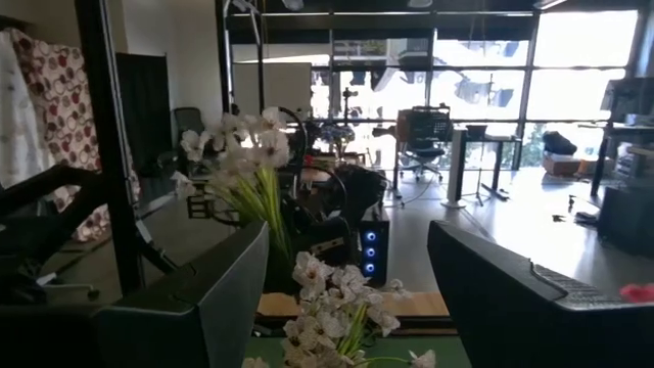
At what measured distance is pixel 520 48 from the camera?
411.5 centimetres

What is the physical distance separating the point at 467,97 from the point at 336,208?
4281mm

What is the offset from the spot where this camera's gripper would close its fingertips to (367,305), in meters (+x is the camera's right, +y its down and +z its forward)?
(0.031, 0.104, 0.217)

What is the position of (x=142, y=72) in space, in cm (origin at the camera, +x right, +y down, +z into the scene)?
(-199.7, -118.7, 360.8)

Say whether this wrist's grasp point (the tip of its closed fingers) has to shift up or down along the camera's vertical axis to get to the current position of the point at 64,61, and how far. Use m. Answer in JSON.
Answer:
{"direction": "up", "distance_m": 1.047}

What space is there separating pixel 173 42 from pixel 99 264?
9.186 feet

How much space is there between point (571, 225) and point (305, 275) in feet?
13.197

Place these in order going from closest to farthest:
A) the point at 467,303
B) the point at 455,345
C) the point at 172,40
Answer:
the point at 467,303
the point at 455,345
the point at 172,40

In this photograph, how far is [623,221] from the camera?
2.909m

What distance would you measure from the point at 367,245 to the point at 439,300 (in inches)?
59.99

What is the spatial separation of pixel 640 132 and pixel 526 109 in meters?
1.279

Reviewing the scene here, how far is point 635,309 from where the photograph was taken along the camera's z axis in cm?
4.3

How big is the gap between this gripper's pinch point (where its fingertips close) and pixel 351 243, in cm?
34.0

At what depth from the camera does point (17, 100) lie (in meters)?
2.405

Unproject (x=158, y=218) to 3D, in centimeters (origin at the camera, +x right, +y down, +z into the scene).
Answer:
(-184.5, 41.7, 367.3)

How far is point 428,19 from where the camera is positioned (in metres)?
4.208

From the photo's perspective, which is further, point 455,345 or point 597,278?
point 597,278

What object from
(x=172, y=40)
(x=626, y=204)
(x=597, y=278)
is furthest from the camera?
(x=172, y=40)

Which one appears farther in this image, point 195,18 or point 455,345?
point 195,18

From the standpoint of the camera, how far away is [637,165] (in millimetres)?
3072

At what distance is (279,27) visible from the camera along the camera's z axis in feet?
14.638

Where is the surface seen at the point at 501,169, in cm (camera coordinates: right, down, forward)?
(237.4, -15.5, 445.9)

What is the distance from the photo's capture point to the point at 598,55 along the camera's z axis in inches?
157.28

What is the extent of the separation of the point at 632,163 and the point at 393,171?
2.425 m

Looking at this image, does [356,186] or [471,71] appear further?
[471,71]

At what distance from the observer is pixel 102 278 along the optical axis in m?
2.435

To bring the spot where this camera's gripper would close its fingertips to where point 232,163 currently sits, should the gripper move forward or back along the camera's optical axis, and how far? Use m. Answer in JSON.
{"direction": "forward", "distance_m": 0.247}
